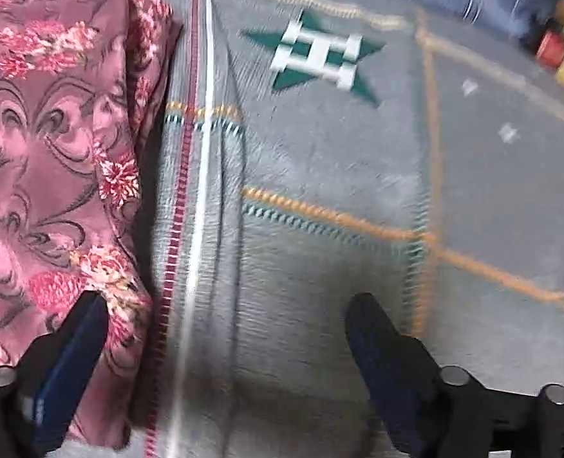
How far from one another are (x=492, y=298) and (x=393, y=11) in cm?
24.3

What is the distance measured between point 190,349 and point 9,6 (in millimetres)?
208

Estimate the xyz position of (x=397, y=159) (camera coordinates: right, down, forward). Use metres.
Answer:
(0.066, -0.038, 0.216)

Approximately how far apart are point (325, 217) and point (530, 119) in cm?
20.8

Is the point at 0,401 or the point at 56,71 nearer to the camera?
the point at 0,401

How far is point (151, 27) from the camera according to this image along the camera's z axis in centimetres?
19.1

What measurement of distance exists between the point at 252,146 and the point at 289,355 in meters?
0.105

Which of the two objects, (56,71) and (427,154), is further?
(427,154)

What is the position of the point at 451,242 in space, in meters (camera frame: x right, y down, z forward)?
(0.090, 0.009, 0.197)

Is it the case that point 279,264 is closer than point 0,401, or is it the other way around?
point 0,401

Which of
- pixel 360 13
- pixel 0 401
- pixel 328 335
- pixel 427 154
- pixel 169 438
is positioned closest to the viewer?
pixel 0 401

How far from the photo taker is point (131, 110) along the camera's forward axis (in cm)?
17.7

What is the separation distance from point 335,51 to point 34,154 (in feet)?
0.656

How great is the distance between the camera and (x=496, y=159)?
9.02 inches

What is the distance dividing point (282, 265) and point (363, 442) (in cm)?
9.0

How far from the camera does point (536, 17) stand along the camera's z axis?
34.9 cm

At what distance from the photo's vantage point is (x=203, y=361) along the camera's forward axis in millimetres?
152

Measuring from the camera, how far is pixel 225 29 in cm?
23.9

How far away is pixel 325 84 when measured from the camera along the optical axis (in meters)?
0.233

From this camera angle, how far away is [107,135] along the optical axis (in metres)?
0.164

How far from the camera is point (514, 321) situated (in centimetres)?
18.9

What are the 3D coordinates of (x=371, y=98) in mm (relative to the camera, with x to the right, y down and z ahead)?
(59, -81, 237)

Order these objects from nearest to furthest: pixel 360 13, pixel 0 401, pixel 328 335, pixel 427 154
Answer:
pixel 0 401, pixel 328 335, pixel 427 154, pixel 360 13
